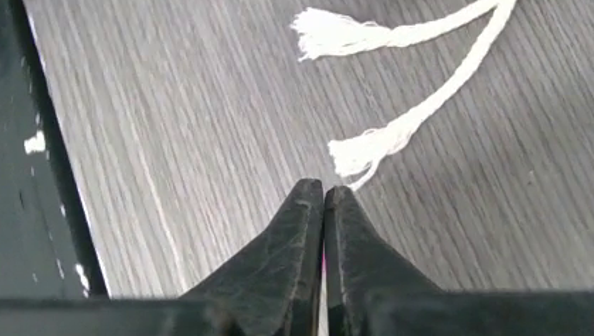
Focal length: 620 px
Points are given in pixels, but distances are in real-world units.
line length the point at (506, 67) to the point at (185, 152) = 0.119 meters.
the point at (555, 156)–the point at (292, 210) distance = 0.113 meters.
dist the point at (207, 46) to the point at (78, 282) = 0.100 meters.
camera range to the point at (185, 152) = 0.229 meters.
